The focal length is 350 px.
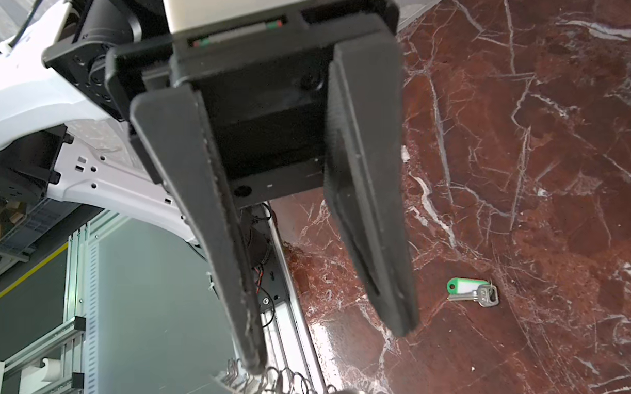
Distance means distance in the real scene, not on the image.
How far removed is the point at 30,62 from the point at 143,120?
0.191 m

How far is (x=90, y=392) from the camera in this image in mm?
624

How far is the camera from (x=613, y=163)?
45.7 cm

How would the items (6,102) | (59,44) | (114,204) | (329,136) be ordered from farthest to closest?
(114,204) → (6,102) → (59,44) → (329,136)

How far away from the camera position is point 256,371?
3.36 inches

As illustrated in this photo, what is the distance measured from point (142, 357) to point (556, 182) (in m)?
0.707

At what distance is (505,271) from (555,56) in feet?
0.958

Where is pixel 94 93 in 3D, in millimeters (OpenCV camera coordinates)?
(-145, -63, 216)

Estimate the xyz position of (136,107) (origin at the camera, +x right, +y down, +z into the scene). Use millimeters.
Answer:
(-53, -24, 99)

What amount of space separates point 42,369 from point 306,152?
35.71 inches

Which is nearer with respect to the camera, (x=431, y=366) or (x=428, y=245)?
(x=431, y=366)

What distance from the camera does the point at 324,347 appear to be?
19.29 inches

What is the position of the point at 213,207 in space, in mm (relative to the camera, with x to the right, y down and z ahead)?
(-29, 3, 94)

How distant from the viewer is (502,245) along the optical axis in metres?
0.462

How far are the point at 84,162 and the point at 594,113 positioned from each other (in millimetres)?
618

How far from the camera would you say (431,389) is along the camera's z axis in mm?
421

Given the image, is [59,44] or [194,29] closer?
[194,29]

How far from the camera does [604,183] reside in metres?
0.451

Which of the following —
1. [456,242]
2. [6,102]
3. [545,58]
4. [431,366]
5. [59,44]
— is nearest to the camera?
[59,44]

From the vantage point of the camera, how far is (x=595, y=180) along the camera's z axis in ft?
1.497

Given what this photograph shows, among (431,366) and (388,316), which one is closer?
(388,316)

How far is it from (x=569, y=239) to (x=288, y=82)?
17.51 inches

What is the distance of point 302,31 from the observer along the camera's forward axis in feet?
0.382
